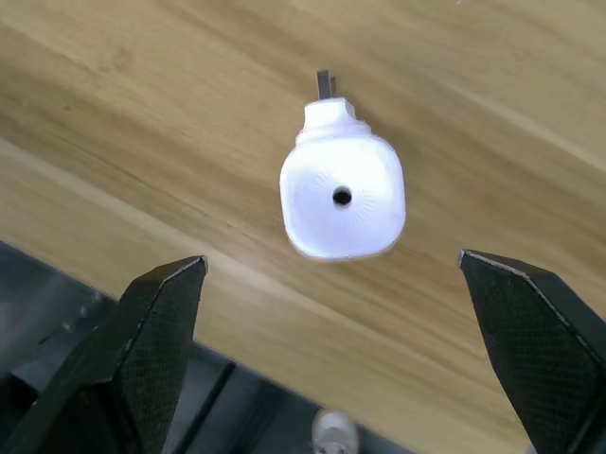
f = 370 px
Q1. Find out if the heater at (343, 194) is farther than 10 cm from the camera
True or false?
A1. true

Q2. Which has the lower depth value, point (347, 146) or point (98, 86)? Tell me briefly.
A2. That would be point (347, 146).

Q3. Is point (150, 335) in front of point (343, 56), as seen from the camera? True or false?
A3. true

